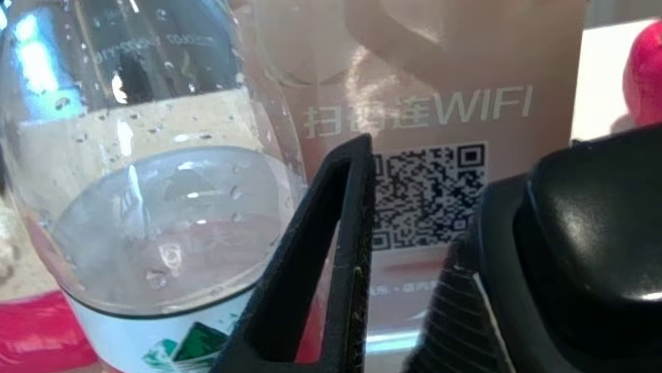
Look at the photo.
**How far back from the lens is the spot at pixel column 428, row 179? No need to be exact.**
22 centimeters

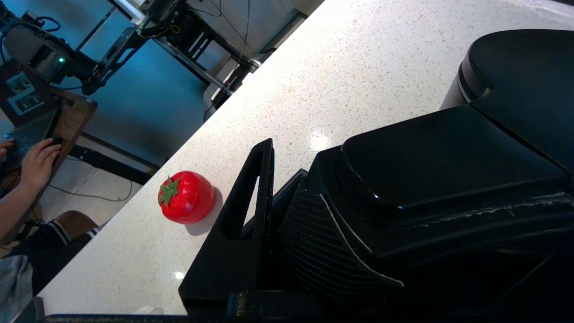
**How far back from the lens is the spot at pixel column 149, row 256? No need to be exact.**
47 centimeters

